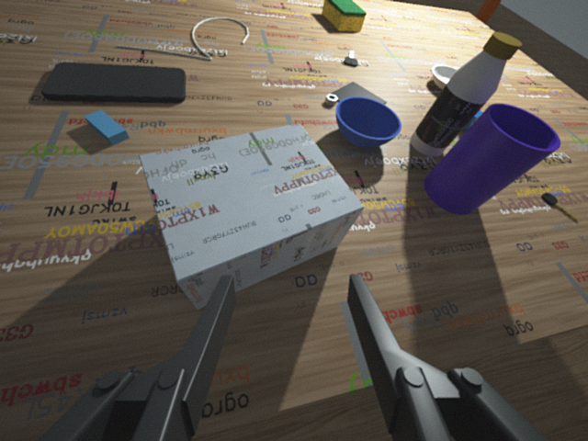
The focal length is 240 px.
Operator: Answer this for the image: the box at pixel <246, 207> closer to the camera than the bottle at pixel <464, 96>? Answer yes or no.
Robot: yes
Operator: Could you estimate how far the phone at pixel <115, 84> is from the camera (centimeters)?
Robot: 31.2
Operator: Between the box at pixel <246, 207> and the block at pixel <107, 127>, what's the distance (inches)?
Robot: 8.5
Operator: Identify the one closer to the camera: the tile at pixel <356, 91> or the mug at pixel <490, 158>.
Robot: mug
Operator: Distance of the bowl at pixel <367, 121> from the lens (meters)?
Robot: 0.355
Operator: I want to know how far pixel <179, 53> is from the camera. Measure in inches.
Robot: 15.1
